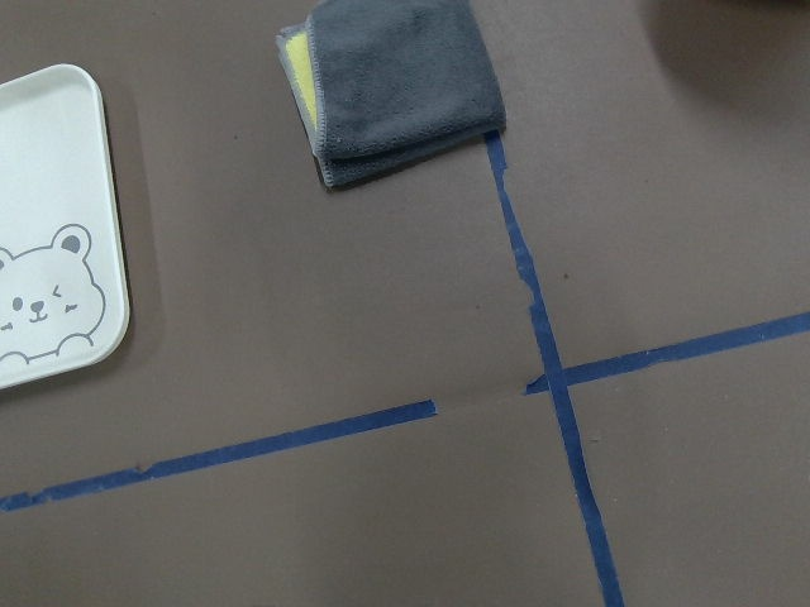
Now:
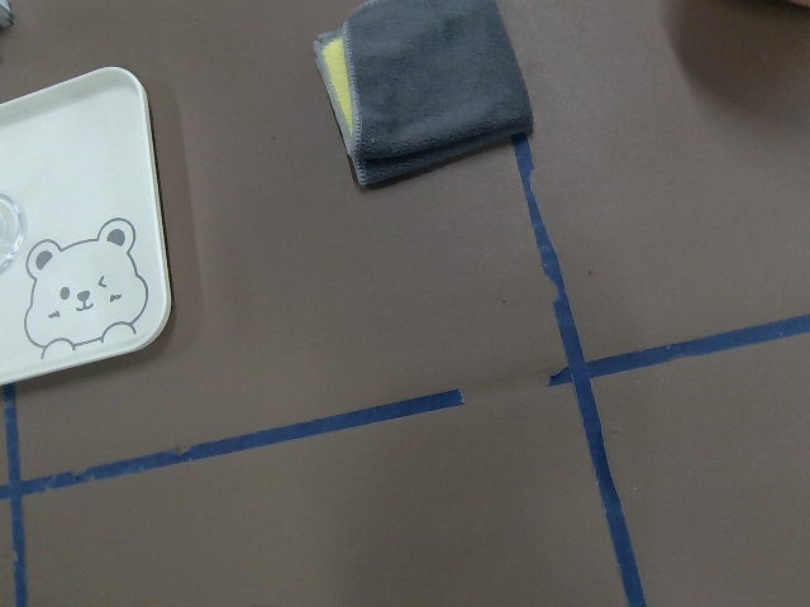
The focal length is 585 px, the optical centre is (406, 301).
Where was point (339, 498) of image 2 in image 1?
[309, 516]
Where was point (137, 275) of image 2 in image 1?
[93, 283]
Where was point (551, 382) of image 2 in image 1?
[527, 390]
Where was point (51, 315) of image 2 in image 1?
[3, 327]
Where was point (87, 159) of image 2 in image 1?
[40, 162]
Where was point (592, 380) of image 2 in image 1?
[570, 387]
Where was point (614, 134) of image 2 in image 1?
[589, 131]
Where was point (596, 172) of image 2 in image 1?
[571, 171]
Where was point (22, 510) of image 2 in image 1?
out of view
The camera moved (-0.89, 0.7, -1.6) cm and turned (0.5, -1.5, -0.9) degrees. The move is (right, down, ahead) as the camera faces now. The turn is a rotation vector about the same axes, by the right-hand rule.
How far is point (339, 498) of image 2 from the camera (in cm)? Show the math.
In image 1: (309, 516)
Lens distortion: small
Corrected for the turn = (309, 516) rotated by (-0.5, 1.5, 0.9) degrees = (321, 519)
Disparity in y = 519 - 498 = 21 px
Pixels from centre = 519 - 301 = 218 px
Depth = (focal length * move down - pixels from centre * move ahead) / disparity = (585 * 0.7 - 218 * (-1.6)) / 21 = (409.5 - (-348.8)) / 21 = 758.3 / 21 = 36.1 cm
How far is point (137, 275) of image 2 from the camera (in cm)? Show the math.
In image 1: (93, 283)
Lens distortion: small
Corrected for the turn = (93, 283) rotated by (-0.5, 1.5, 0.9) degrees = (113, 284)
Disparity in x = 113 - 137 = -24 px
Pixels from centre = 113 - 406 = -293 px
Depth = (focal length * move right - pixels from centre * move ahead) / disparity = (585 * (-0.89) - (-293) * (-1.6)) / (-24) = (-520.65 - 468.8) / (-24) = -989.45 / (-24) = 41.2 cm
